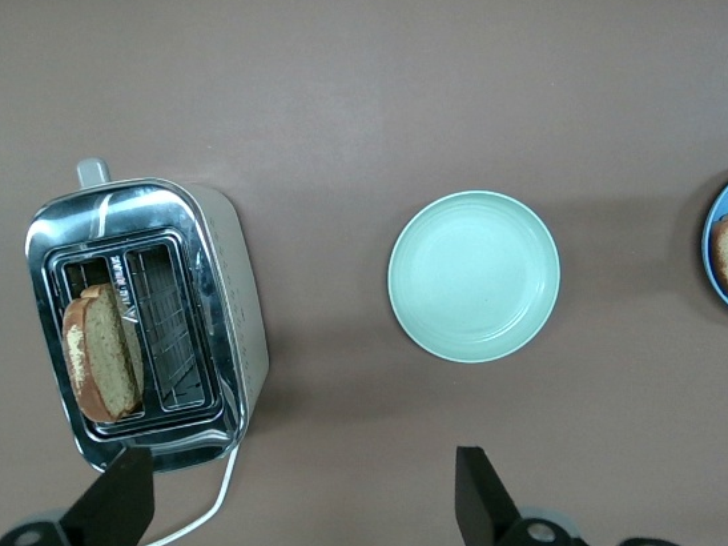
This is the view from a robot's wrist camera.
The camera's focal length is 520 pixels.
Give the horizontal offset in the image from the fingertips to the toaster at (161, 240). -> left by 0.132 meters
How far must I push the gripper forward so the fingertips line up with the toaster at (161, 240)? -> 0.257 meters
